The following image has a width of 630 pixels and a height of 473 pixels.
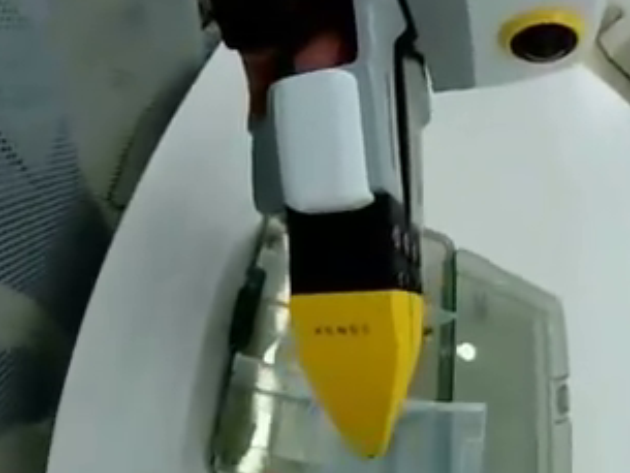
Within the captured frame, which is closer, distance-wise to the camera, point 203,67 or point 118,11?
point 118,11

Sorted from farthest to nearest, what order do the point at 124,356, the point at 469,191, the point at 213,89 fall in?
the point at 469,191
the point at 213,89
the point at 124,356

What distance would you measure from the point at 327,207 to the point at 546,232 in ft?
1.184

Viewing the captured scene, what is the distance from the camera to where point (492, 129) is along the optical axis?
43.4 centimetres

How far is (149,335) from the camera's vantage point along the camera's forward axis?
21.9 centimetres

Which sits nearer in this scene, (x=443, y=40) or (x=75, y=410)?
(x=443, y=40)

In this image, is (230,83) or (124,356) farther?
(230,83)

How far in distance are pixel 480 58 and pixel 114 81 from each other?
0.751 ft

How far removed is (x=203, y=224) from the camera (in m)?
0.262

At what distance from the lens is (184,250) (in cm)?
24.9

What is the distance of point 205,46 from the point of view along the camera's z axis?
0.331 metres

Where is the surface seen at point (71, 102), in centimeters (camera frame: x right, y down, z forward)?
(-14.9, -8.4, 22.7)

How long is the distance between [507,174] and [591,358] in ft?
0.652

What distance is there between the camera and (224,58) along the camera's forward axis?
339 millimetres

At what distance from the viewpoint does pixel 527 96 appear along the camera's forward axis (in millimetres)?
515

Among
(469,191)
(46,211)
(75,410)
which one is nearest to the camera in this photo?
(75,410)

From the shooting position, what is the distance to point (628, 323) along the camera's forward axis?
0.378 metres

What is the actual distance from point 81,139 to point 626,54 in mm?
4815

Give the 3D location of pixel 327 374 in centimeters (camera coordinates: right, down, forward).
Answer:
(0.3, 3.4, 10.5)

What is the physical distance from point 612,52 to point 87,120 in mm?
4749

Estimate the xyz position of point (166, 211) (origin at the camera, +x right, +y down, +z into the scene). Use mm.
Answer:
(-91, -17, 257)

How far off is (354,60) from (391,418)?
3.55 inches

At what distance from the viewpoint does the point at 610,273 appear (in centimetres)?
40.2
